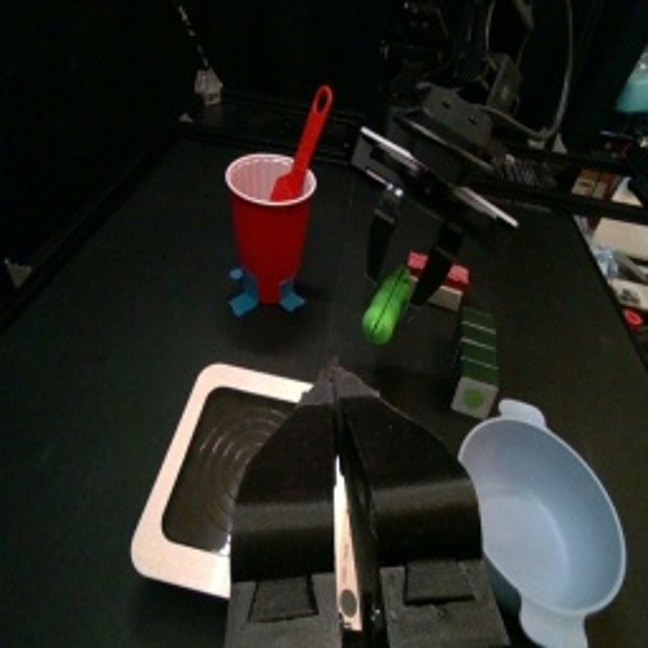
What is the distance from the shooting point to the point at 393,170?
33.5cm

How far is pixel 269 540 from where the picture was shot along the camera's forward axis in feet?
0.221

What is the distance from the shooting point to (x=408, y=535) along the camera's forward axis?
6.7 centimetres

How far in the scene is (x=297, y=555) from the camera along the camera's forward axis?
0.067 m

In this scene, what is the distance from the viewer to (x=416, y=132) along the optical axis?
11.91 inches

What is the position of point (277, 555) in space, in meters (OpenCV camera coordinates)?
(-0.008, 0.029, 0.067)

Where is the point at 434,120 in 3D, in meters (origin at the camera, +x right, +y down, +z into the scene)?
(0.081, -0.116, 0.296)

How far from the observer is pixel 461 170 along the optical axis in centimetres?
30.0

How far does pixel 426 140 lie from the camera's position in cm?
30.0

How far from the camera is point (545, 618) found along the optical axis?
0.826ft

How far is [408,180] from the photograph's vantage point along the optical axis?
1.098 feet

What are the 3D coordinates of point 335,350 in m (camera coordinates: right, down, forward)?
(0.011, 0.020, 0.456)
